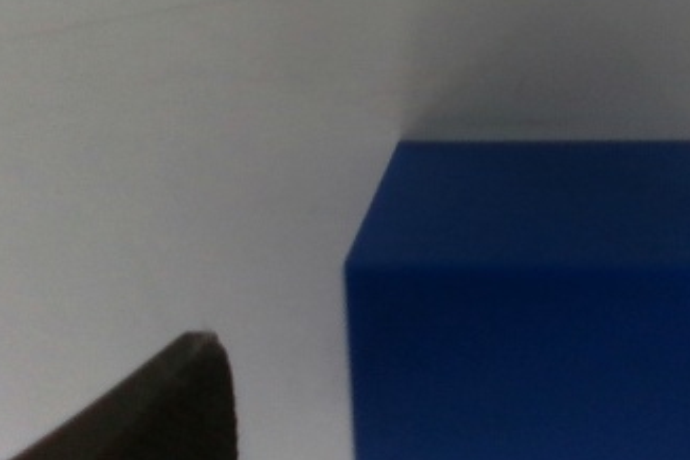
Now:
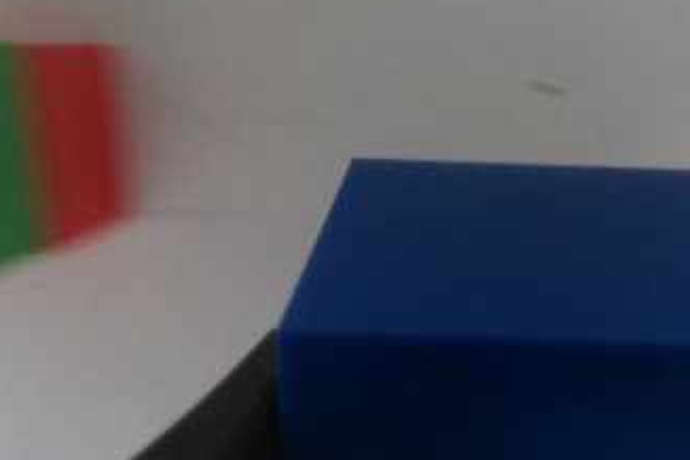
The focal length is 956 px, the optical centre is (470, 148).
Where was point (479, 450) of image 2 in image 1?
moved
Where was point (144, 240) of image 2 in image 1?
out of view
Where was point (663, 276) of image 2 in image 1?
on the gripper
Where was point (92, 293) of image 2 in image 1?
out of view
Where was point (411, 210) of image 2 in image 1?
moved
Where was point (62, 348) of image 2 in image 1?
out of view
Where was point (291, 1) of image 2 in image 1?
out of view
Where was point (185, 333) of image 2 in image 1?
out of view
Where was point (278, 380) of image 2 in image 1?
on the gripper
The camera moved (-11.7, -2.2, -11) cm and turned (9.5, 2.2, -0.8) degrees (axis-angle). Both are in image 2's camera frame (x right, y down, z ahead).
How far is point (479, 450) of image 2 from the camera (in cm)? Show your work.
Same point in image 1: it moved, so can't triangulate
Estimated depth ≈ 10.4 cm
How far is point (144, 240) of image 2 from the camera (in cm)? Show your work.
Same point in image 1: out of view, so can't triangulate
Estimated depth ≈ 28.3 cm
